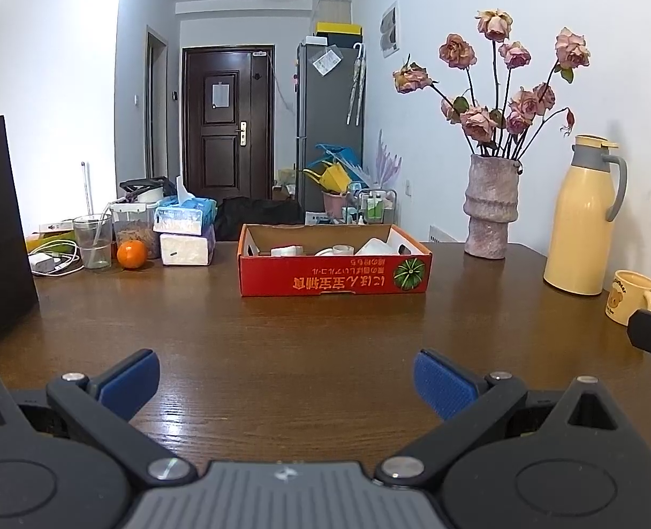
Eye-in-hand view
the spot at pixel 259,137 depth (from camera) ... 4.83 m
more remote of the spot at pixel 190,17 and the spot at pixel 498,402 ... the spot at pixel 190,17
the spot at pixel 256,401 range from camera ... 0.40 m
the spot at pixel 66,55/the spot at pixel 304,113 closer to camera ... the spot at pixel 66,55
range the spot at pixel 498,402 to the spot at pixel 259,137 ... 5.09 m
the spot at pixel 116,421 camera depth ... 0.07 m
